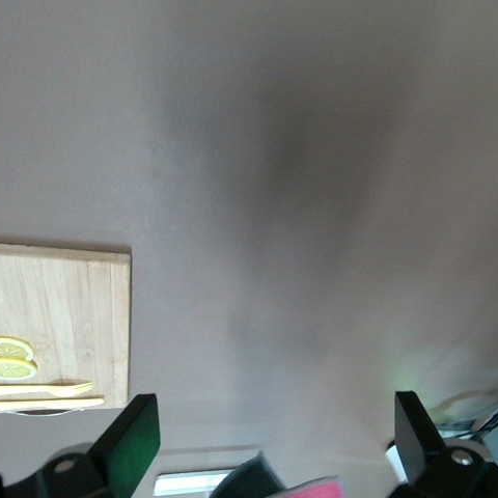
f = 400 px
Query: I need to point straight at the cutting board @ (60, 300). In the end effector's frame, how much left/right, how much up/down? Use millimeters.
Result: Left by 267 mm, then down by 32 mm.
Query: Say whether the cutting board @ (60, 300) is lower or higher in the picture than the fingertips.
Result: Higher.
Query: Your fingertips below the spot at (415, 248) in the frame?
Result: Yes.
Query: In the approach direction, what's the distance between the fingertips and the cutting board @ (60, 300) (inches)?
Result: About 11.6 in.
